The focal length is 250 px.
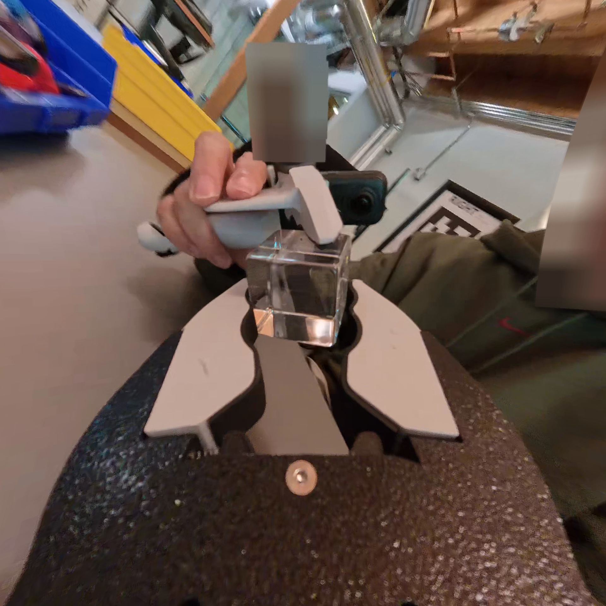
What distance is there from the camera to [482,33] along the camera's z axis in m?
2.35

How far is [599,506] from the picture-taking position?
21.9 cm

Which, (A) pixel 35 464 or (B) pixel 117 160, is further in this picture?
(B) pixel 117 160

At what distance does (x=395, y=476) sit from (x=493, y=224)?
2.752ft

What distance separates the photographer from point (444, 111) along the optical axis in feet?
10.85

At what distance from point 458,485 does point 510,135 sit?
3.87 metres

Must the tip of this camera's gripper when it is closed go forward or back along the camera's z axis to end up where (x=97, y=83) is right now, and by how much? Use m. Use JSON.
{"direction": "forward", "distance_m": 0.166}

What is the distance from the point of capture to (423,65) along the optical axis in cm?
329.6

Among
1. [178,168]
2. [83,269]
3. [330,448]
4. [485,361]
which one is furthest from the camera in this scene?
[178,168]

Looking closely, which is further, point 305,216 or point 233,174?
point 233,174

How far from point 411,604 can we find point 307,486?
2.2 centimetres

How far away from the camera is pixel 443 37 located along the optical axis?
8.922ft

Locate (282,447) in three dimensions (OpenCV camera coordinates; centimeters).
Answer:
(-1.7, 11.8, 20.8)

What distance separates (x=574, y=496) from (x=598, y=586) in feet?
0.19

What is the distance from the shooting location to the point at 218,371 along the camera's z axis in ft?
0.25

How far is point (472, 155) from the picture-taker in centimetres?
287.2

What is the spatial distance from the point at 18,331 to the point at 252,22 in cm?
656.0

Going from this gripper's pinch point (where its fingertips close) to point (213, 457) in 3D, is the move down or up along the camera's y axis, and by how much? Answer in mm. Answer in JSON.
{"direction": "down", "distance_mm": 42}

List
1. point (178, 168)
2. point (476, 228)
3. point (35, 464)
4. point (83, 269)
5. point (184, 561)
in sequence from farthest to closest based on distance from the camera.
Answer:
point (476, 228) → point (178, 168) → point (83, 269) → point (35, 464) → point (184, 561)

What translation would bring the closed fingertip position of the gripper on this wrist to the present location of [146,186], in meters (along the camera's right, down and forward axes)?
(-0.221, -0.154, 0.216)

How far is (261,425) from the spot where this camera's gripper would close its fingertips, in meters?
0.13

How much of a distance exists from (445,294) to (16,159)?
1.578 feet

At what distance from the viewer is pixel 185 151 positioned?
625mm

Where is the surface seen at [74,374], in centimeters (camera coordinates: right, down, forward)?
(-12.2, 3.8, 13.6)

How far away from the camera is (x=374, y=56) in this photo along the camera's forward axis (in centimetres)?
292.8

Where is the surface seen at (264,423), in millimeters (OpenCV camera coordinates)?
(-32, 101, 212)

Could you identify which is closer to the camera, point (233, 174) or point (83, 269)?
point (233, 174)
